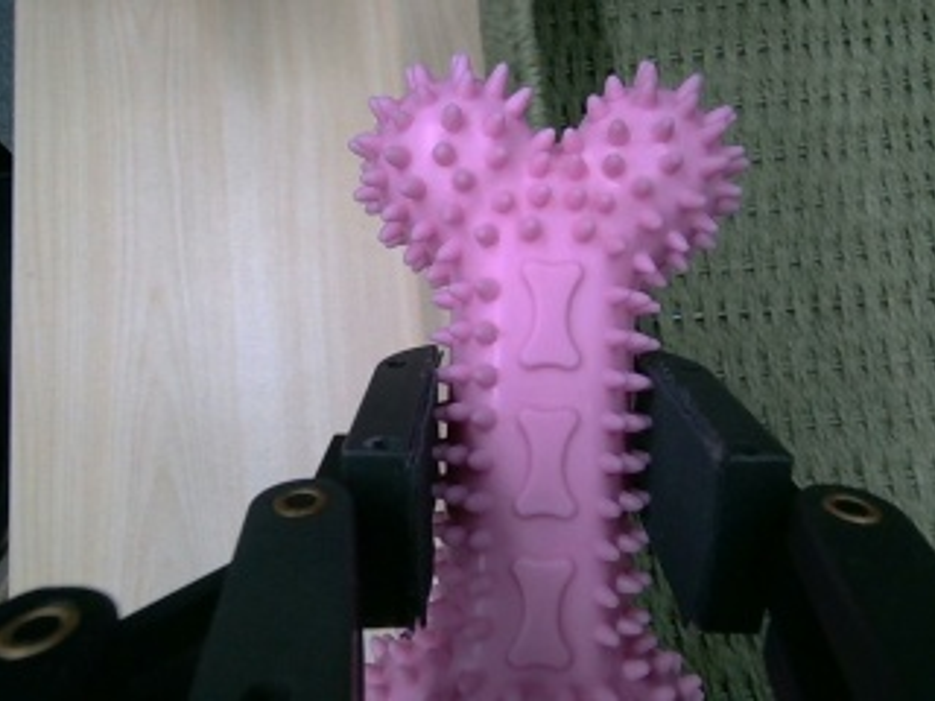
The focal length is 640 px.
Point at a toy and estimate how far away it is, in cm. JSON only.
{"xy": [553, 381], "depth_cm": 7.6}
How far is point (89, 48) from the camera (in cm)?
32.9
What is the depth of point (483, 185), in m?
0.078
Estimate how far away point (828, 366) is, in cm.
27.3
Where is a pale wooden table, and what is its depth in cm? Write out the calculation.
Pixel: (205, 264)
Endpoints: (12, 303), (429, 308)
Size in the image = sqrt((429 - 12)**2 + (308 - 303)**2) = 417 px
Physical size ~ 20.0 cm
Distance from the camera = focal length * physical size / size in the image = 640 * 20.0 / 417 = 30.7 cm
